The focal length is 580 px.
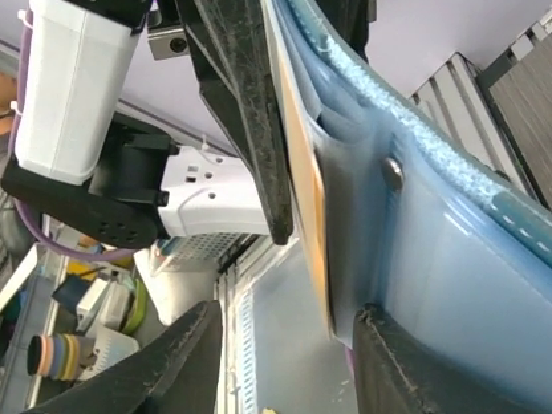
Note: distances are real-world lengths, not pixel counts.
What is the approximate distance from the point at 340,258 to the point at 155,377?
0.048m

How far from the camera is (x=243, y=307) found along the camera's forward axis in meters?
0.934

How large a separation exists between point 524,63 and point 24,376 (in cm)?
376.7

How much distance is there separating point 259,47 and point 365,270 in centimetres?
6.1

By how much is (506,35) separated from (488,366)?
695 millimetres

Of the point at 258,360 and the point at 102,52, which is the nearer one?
the point at 102,52

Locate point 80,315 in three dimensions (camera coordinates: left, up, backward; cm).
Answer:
(129.0, -71.8, -379.4)

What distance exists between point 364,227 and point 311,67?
33 millimetres

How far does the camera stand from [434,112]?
0.716m

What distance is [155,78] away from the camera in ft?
2.378

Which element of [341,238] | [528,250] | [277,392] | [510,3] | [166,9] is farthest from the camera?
[277,392]

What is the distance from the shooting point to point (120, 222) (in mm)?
451

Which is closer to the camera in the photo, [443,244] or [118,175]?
[443,244]

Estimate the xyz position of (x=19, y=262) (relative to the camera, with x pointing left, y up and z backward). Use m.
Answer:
(0.285, -0.062, -0.643)

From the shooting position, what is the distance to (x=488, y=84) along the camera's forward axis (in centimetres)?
66.9

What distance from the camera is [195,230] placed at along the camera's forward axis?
468 mm

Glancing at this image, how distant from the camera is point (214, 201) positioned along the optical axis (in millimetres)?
450

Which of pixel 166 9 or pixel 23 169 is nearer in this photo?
pixel 166 9

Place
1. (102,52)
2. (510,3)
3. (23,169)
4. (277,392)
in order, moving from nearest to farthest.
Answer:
(102,52), (23,169), (510,3), (277,392)

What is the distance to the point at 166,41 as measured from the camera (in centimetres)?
20.4

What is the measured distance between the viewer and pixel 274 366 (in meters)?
0.790

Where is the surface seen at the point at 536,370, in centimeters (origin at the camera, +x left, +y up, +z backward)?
(-4.2, -2.6, -8.9)

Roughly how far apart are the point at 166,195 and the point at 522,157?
360 millimetres
